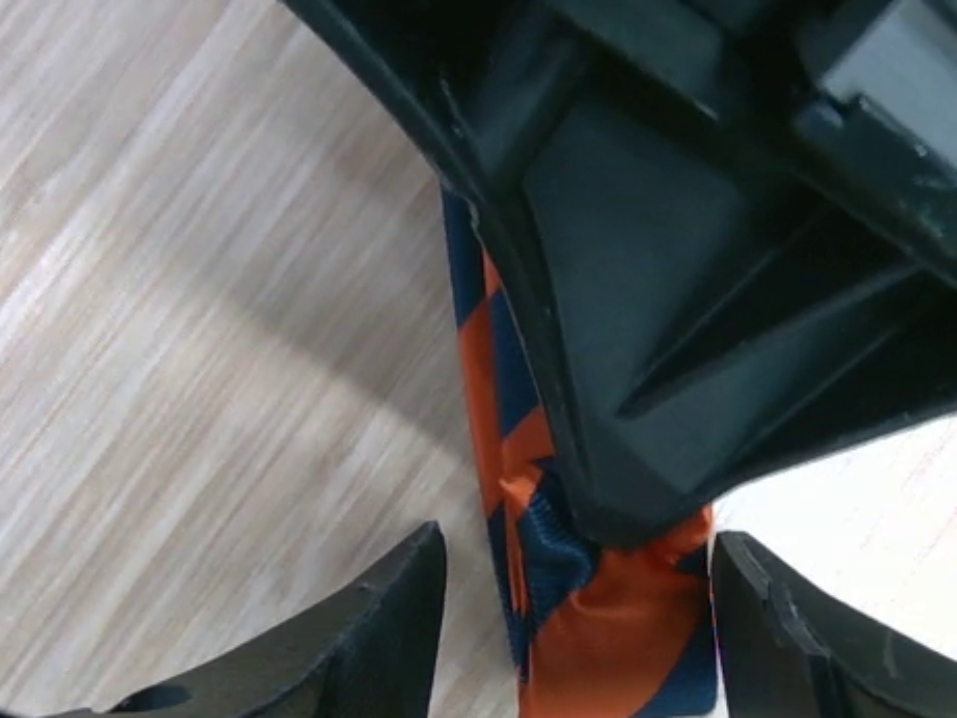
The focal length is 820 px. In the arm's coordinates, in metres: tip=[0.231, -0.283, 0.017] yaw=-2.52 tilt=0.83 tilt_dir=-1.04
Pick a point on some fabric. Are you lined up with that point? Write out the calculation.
Fabric: at (611, 633)
Spot straight below the gripper: (583, 540)
Error right in the picture ≈ 0.004 m
Error up in the picture ≈ -0.014 m
Picture right, in the arm's axes = (cos(yaw), sin(yaw)) = (cos(-2.52), sin(-2.52)) = (-0.813, -0.582)
Picture up, in the arm's axes = (-sin(yaw), cos(yaw)) = (0.582, -0.813)
Move = error right * picture right + error up * picture up = 0.004 * (-0.813, -0.582) + (-0.014) * (0.582, -0.813) = (-0.011, 0.009) m
New position = tip + move = (0.231, -0.283) + (-0.011, 0.009) = (0.220, -0.274) m
Distance to move = sqrt((-0.011)^2 + 0.009^2) = 0.014 m
Lined up (within 0.02 m)? 0.014 < 0.02, so yes
